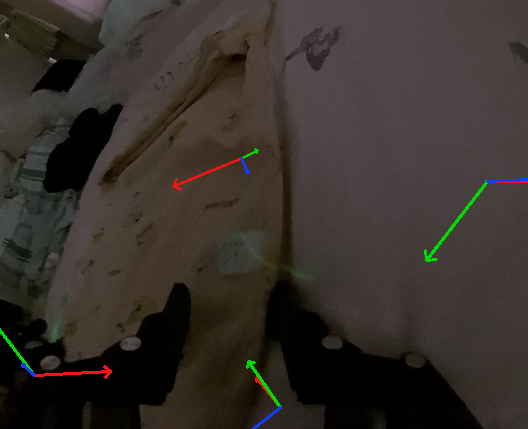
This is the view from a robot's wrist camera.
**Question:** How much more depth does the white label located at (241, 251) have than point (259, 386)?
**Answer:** 3.5cm

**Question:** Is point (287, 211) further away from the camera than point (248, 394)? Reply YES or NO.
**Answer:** YES

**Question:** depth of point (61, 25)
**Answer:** 102.7cm

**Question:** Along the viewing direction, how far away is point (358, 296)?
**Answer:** 9.0cm

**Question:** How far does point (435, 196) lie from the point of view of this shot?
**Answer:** 8.5cm

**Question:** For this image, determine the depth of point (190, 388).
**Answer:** 11.1cm

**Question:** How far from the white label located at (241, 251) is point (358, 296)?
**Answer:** 6.2cm

